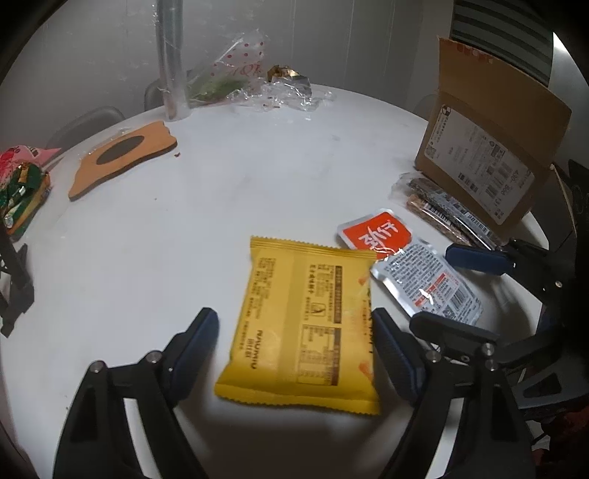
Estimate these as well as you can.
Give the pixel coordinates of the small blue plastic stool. The camera can't see the small blue plastic stool from here.
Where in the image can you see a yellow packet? (305, 323)
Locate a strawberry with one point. I can't answer that: there isn't a strawberry in the photo.
